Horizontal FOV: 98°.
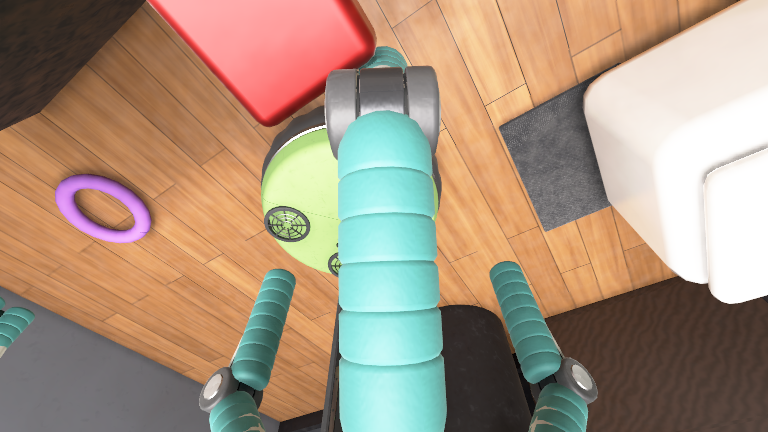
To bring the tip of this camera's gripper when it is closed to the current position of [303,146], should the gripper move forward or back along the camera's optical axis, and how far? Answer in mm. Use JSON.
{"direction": "forward", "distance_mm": 737}

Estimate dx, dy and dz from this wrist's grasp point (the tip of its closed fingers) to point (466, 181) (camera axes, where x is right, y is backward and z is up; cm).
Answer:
(29.3, -105.9, 12.6)

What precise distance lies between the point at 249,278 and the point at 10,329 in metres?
1.389

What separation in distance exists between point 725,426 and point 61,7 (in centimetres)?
209.2

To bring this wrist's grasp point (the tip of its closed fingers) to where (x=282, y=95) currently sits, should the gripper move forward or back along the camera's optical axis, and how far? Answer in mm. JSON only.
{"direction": "back", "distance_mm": 54}

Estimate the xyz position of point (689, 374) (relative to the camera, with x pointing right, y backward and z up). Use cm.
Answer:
(115.0, -125.5, -59.6)

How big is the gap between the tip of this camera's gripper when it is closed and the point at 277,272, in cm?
5.4

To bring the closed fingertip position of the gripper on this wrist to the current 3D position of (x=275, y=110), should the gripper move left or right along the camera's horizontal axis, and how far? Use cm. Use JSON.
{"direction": "left", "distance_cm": 2.9}

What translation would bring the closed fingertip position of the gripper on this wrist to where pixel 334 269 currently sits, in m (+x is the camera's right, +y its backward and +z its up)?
(-0.170, -0.997, -0.178)

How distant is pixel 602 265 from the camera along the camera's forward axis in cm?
146.1

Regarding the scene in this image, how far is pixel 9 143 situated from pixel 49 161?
0.112 metres

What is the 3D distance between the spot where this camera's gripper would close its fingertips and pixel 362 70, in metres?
0.088

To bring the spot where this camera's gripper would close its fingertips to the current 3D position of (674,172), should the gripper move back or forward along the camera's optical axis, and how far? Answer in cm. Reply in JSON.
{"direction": "forward", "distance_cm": 54.5}

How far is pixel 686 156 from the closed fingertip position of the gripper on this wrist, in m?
0.789

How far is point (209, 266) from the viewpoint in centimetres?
146.3

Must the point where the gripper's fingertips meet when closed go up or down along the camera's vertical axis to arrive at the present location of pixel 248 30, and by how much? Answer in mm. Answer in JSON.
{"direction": "up", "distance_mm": 42}

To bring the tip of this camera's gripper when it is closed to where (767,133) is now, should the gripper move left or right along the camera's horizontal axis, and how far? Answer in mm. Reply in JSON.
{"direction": "right", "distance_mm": 686}

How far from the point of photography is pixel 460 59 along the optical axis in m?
0.941

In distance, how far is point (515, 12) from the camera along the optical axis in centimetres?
87.0

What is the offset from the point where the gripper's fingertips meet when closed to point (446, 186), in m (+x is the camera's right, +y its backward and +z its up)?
(0.224, -1.072, 0.109)
